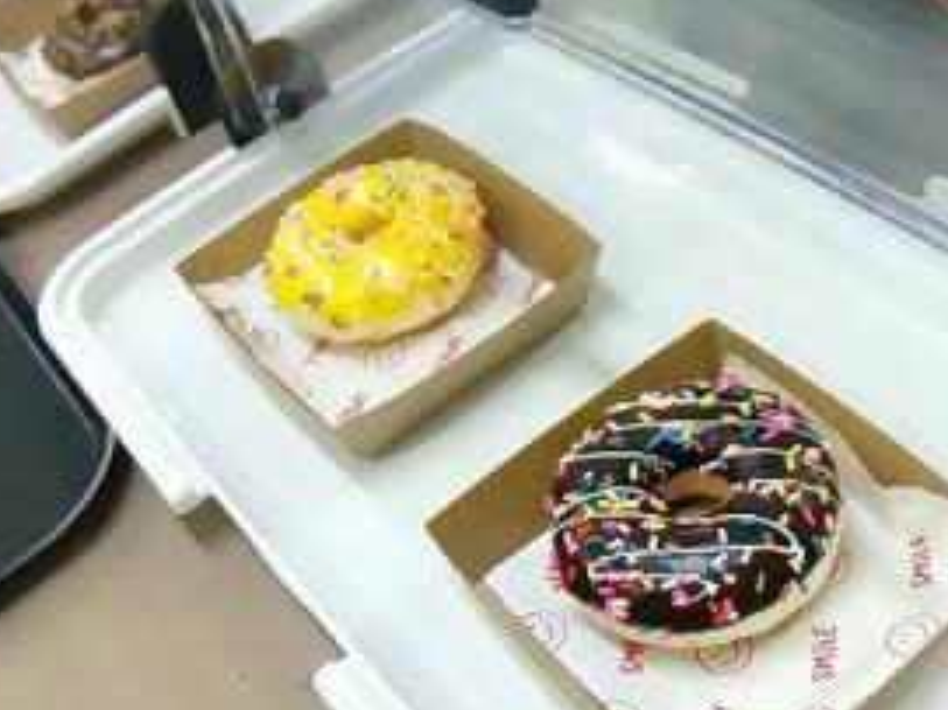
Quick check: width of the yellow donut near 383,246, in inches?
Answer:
3.6 in
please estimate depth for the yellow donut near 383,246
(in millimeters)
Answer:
505 mm
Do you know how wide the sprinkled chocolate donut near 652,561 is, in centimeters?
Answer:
8.9 cm
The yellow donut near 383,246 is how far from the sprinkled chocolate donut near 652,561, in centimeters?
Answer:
19.1 cm
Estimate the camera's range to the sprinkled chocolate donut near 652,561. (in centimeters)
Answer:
37.2 cm
